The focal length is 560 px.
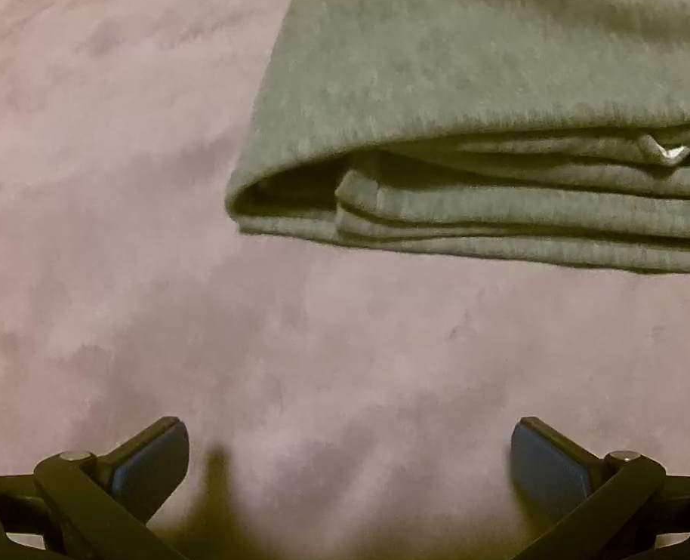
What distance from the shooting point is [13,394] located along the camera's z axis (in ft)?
0.66

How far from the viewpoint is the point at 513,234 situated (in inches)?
8.92

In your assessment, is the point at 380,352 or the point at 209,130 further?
the point at 209,130

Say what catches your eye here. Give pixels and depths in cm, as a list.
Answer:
- pink bed cover (7, 213): 26.3 cm

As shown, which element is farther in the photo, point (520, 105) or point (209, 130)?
point (209, 130)

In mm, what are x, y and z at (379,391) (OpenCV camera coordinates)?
(12, 40, 200)

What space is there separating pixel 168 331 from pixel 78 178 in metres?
0.12

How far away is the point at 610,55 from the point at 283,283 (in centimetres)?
19.4

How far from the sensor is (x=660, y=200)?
210mm

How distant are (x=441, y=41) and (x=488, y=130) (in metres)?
0.07

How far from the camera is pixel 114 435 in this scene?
191 millimetres

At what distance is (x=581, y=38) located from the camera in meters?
0.26

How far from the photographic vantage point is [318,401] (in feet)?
0.65

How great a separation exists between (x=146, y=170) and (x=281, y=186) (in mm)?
84

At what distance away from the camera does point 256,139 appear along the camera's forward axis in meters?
0.23

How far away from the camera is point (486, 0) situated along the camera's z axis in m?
0.26

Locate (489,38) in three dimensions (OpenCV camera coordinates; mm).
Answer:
(70, -117, 250)
